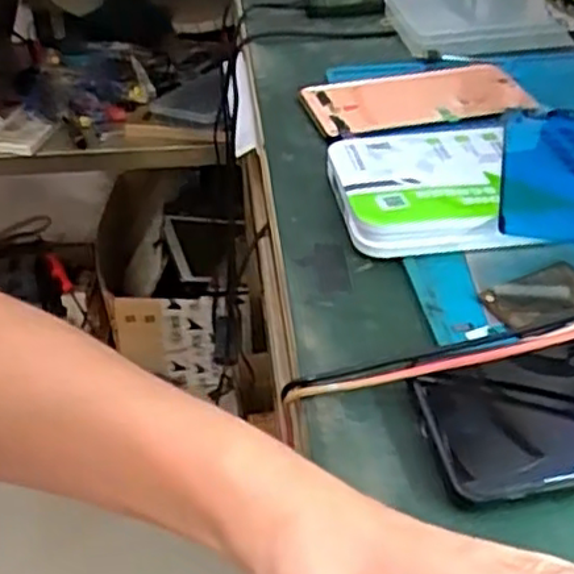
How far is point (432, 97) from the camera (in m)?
0.564
